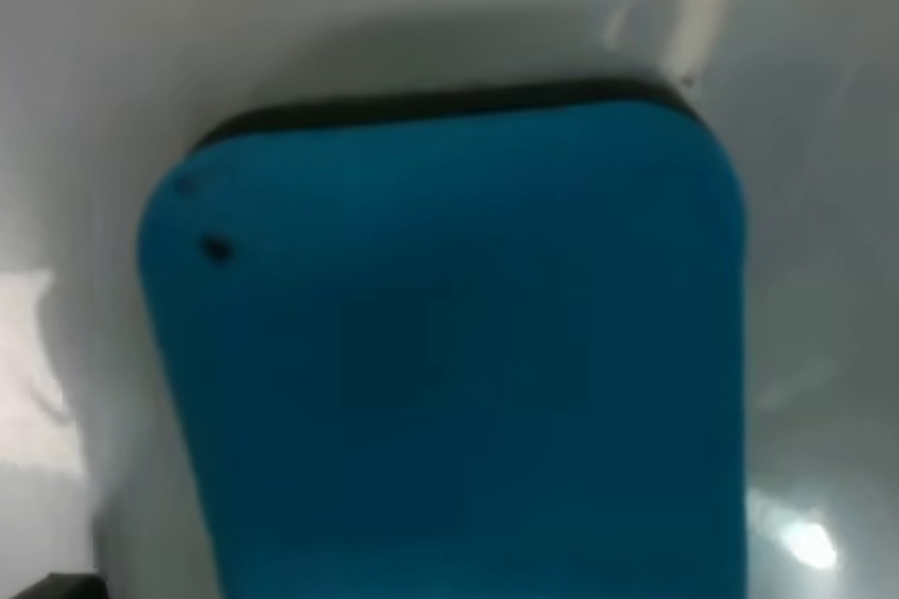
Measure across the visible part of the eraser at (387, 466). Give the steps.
Actual size ≈ 5.1 cm
Edge pixels: (194, 468), (742, 463)
Size in the image = sqrt((742 - 194)^2 + (468 - 463)^2) = 548 px
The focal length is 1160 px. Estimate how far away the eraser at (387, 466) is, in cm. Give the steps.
Distance = focal length * actual size / size in the image = 1160 * 5.1 / 548 = 10.8 cm
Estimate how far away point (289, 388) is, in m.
0.10
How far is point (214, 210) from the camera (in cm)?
9.9
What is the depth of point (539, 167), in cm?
10.1
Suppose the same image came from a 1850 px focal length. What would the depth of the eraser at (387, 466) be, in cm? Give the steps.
Distance = focal length * actual size / size in the image = 1850 * 5.1 / 548 = 17.2 cm
